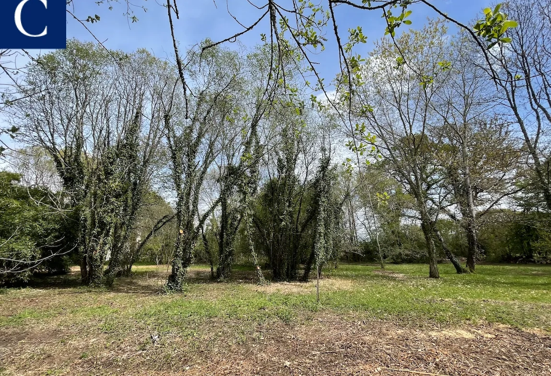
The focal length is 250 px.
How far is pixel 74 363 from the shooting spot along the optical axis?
129 inches

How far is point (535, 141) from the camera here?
919cm

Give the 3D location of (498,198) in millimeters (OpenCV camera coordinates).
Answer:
(10043, 455, 11438)

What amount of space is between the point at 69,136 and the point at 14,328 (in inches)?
322

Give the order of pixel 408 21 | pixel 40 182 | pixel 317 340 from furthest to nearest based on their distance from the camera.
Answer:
pixel 40 182 → pixel 317 340 → pixel 408 21

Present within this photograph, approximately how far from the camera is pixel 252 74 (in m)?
11.2

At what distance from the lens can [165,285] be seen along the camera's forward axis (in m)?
8.65

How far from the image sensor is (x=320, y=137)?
12109 millimetres

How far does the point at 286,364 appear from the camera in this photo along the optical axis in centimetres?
316

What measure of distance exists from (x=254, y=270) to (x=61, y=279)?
957cm

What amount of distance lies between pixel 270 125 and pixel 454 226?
505 inches

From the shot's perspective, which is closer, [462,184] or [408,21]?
[408,21]

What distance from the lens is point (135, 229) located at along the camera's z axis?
39.5ft

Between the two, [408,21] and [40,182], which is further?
[40,182]

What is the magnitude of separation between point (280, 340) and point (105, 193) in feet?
29.8

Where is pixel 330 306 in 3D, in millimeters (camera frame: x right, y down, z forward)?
(1302, 2821, 6035)

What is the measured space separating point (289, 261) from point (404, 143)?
8339 mm

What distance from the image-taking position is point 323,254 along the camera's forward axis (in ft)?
35.5

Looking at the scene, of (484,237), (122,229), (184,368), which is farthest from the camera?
(484,237)

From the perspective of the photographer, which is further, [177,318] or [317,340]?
[177,318]

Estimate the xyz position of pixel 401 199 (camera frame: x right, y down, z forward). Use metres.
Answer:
(6.99, 0.61, 14.10)

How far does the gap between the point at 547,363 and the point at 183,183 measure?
363 inches

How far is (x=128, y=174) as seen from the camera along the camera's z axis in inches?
415
